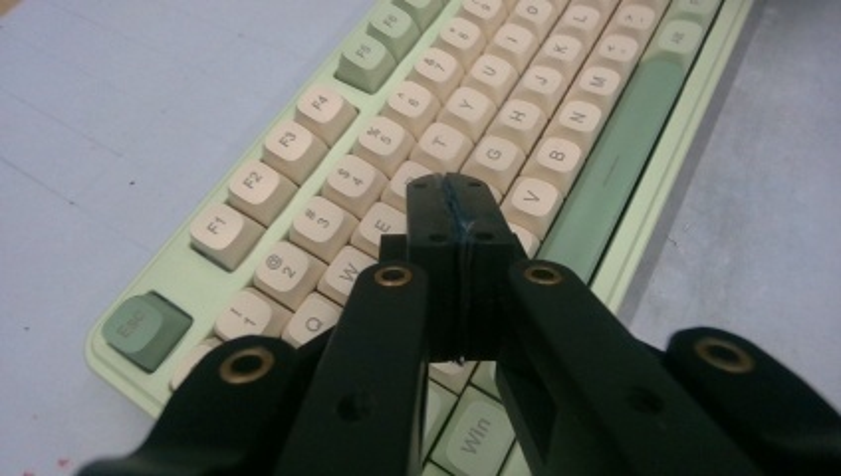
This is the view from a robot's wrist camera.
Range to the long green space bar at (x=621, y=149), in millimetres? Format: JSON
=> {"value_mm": 147}
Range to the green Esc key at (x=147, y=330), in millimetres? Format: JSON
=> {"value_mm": 127}
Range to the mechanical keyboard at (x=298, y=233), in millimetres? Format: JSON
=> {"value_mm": 138}
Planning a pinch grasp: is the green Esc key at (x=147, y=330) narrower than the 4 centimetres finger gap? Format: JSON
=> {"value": true}
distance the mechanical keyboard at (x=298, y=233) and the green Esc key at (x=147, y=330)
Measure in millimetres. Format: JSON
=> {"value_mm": 52}
